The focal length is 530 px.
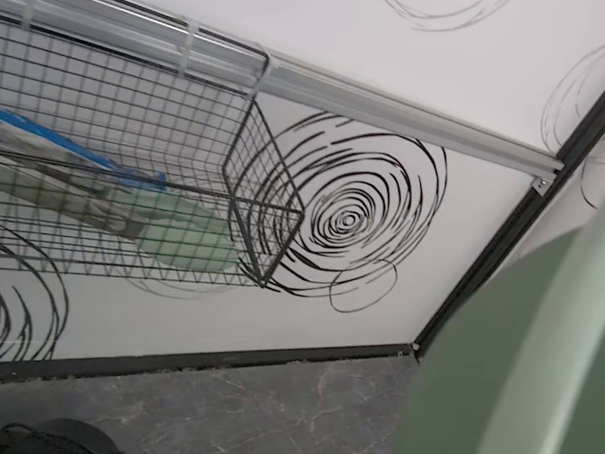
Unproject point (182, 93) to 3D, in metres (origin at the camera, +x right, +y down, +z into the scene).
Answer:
(-0.101, -0.111, 0.511)

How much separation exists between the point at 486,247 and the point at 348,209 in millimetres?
310

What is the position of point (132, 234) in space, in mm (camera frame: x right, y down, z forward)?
(-113, 6, 394)

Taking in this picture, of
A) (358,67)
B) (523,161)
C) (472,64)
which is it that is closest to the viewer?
(358,67)

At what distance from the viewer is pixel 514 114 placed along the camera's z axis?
70.1 centimetres

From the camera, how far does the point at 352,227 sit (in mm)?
757

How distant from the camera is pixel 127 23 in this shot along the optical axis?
458 millimetres

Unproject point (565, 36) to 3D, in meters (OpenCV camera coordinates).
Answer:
(0.341, -0.231, 0.638)

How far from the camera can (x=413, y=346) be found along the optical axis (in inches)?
39.01

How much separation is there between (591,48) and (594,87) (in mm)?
71

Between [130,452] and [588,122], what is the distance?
75.2 cm

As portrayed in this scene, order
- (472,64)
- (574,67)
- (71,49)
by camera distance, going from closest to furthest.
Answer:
(71,49) < (472,64) < (574,67)

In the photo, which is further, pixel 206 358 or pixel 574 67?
pixel 206 358

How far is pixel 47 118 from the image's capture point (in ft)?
1.636

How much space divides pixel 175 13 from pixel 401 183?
35.8 centimetres

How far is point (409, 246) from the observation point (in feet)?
2.709

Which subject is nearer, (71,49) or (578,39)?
(71,49)

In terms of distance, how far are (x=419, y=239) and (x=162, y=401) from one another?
1.390 feet

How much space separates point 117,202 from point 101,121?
0.144m

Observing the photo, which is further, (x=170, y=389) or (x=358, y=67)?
(x=170, y=389)

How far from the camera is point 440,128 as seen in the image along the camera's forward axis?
2.150ft

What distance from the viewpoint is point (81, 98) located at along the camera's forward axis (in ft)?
1.623

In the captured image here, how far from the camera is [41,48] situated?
45.9 centimetres
